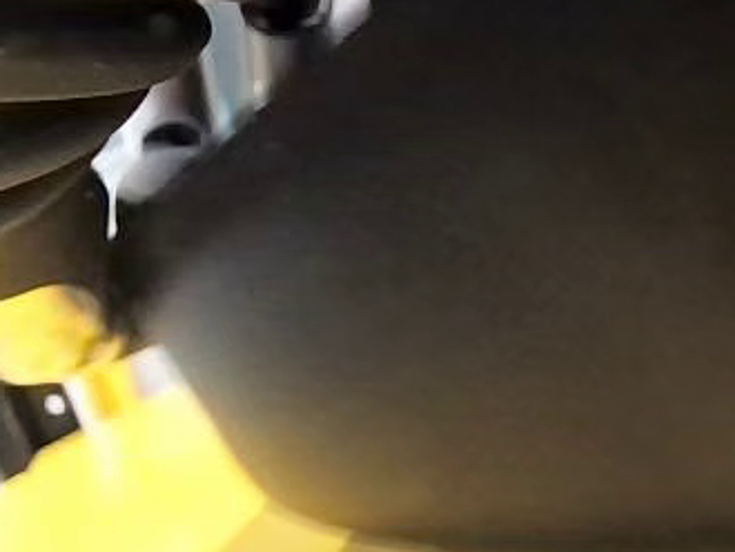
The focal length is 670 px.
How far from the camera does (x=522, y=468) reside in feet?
0.310

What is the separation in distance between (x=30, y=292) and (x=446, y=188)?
0.054m

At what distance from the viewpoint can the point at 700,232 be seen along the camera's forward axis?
7.5 cm

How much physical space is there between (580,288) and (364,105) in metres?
0.033

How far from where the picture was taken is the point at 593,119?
0.241 ft

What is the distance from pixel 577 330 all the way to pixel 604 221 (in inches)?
0.56

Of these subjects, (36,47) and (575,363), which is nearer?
(36,47)

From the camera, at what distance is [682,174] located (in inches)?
2.90

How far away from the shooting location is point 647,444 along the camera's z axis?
0.087m

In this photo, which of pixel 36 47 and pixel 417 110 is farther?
pixel 417 110

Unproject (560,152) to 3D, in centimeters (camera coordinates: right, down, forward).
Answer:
(2.1, -1.4, 7.7)

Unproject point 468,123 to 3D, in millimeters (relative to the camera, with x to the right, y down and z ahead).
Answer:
(11, -17, 77)

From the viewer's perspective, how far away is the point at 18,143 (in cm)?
6.0

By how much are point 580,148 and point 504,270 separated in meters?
0.018

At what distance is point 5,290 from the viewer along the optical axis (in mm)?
81

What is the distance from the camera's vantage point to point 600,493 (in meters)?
0.090

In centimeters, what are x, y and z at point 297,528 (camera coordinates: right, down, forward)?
(-1.3, 4.5, 12.4)

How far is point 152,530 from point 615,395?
11.4cm

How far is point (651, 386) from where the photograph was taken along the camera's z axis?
0.275 feet

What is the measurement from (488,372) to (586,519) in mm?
22
